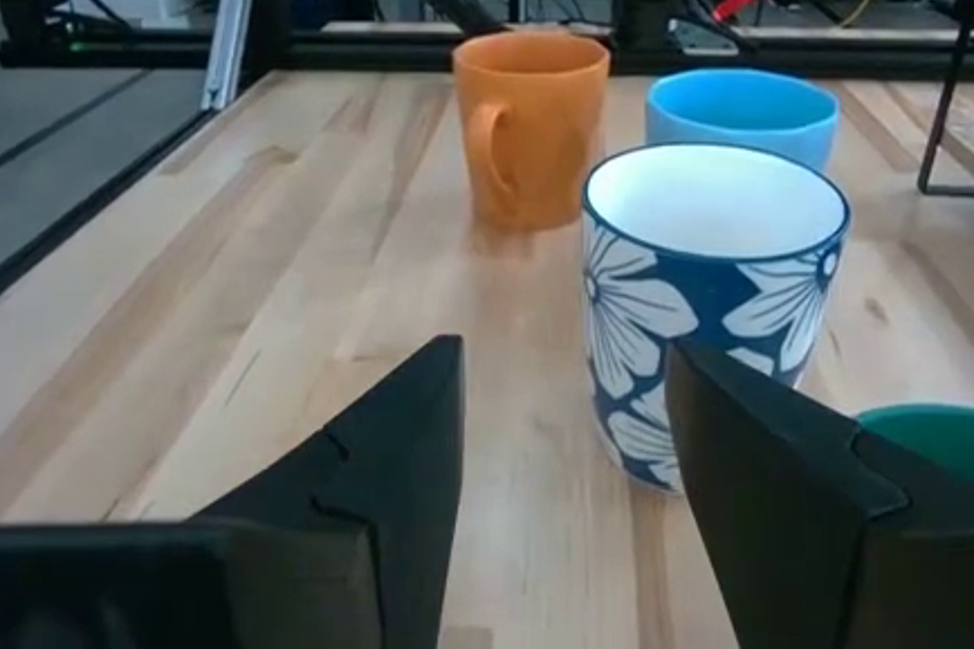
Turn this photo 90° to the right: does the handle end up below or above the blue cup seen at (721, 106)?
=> Above
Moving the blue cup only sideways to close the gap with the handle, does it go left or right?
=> Left
